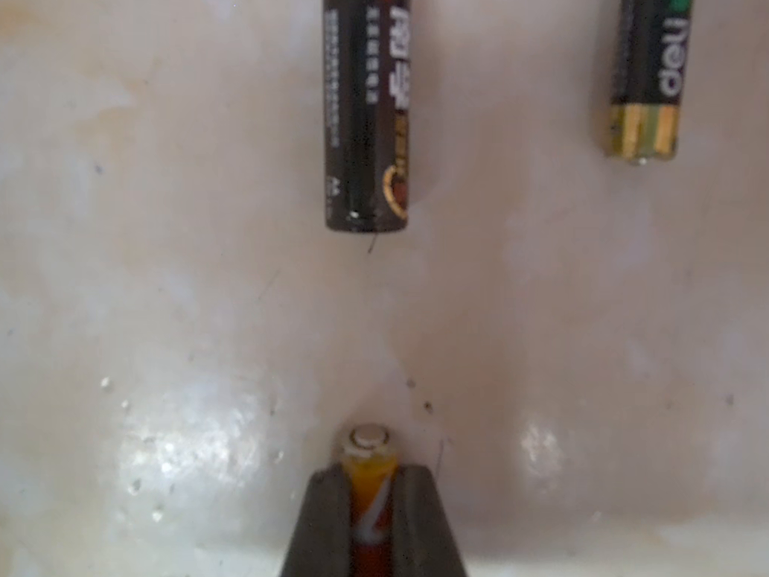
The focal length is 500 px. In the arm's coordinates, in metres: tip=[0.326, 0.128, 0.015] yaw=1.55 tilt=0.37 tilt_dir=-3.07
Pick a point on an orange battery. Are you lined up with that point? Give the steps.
Orange battery: pixel (368, 516)
Spot straight below the gripper: (368, 511)
Offset right in the picture ≈ 0.000 m
Offset up in the picture ≈ 0.004 m
Picture right, in the arm's axes = (cos(yaw), sin(yaw)) = (cos(1.55), sin(1.55)) = (0.021, 1.000)
Picture up, in the arm's axes = (-sin(yaw), cos(yaw)) = (-1.000, 0.021)
Move = offset right · picture right + offset up · picture up = 0.000 · (0.021, 1.000) + 0.004 · (-1.000, 0.021) = (-0.004, 0.000) m
New position = tip + move = (0.326, 0.128) + (-0.004, 0.000) = (0.322, 0.128) m
Distance to move = √((-0.004)² + 0.000²) = 0.004 m
Lined up (within 0.02 m)? 0.004 < 0.02, so yes
